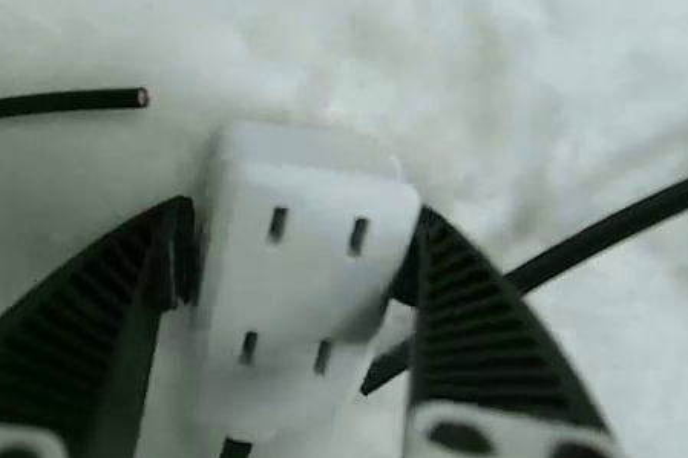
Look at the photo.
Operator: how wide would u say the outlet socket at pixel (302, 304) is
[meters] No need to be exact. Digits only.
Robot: 0.03
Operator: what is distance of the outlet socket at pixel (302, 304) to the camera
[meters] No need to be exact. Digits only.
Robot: 0.12
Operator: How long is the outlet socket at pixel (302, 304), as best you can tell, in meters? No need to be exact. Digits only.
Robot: 0.06
